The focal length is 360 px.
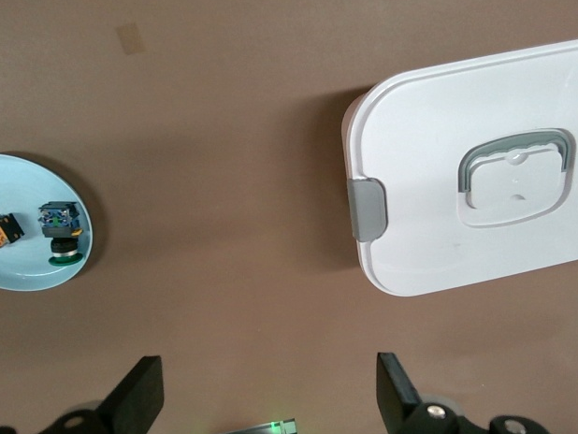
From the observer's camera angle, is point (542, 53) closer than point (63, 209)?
Yes

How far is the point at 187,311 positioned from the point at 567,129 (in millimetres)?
523

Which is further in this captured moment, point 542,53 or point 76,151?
point 76,151

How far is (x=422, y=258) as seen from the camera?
0.382 meters

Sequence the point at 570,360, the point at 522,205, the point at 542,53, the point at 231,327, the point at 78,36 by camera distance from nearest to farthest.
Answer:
1. the point at 542,53
2. the point at 522,205
3. the point at 78,36
4. the point at 231,327
5. the point at 570,360

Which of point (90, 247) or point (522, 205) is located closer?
point (522, 205)

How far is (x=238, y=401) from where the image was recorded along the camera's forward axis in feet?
2.060

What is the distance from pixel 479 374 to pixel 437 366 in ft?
0.314

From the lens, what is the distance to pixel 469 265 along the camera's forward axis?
1.287 ft

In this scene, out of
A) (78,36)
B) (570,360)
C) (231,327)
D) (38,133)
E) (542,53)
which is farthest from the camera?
(570,360)

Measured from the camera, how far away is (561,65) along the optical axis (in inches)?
12.39

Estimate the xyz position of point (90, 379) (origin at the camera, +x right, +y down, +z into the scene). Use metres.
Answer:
(-0.318, 0.260, 0.576)

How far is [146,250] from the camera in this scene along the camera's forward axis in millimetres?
508

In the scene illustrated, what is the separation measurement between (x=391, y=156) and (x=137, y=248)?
0.363 m

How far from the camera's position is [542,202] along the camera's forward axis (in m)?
0.375

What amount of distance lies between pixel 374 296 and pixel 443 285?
0.628 feet

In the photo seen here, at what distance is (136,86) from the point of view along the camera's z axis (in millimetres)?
432

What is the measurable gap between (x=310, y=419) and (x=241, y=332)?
24.1 cm

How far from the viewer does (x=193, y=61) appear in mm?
429

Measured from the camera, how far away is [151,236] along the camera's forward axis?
50.2 cm

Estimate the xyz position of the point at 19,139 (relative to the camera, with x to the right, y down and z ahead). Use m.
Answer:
(-0.324, -0.093, 0.439)

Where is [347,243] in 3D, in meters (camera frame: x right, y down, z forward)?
(0.087, 0.040, 0.540)

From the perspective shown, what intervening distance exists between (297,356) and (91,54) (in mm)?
520
